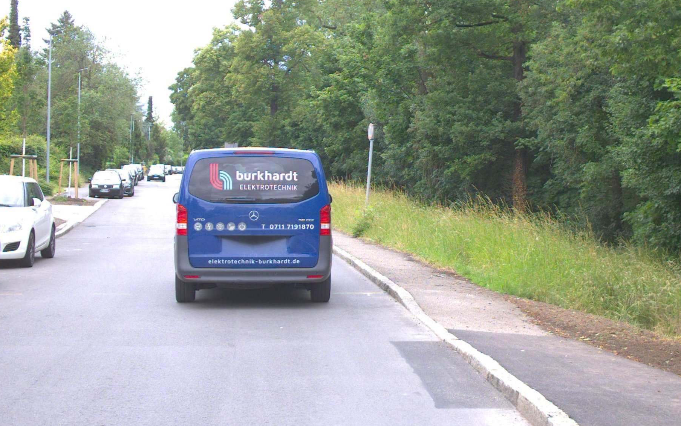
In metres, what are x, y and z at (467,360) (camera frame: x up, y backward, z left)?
(-1.25, -10.96, -1.07)

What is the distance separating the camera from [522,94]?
46460 mm

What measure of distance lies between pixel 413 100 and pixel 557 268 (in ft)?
126

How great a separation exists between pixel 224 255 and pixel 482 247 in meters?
9.37

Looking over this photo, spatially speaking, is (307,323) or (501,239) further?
(501,239)

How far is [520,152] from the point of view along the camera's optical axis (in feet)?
161

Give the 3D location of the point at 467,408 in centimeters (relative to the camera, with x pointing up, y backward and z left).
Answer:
(-131, -878, -86)

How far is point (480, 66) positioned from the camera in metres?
49.0

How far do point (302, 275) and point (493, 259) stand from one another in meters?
7.88

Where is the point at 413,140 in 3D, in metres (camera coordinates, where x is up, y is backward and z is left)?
(3.23, -57.75, -3.25)

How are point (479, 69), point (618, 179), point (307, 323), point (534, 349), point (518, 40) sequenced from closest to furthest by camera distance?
1. point (534, 349)
2. point (307, 323)
3. point (618, 179)
4. point (518, 40)
5. point (479, 69)

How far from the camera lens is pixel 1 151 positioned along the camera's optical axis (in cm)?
6235

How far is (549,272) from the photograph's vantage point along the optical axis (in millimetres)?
18414

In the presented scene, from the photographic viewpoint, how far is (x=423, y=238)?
85.4 ft

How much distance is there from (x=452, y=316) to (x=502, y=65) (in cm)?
3812

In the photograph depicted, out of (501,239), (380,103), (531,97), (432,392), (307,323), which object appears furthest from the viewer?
(380,103)

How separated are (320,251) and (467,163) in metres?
33.8

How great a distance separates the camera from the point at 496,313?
1493 centimetres

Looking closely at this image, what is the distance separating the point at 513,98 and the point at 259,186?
33228mm

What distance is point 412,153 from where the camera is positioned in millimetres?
58055

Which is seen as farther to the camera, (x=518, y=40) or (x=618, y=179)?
(x=518, y=40)

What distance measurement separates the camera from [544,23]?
148 ft
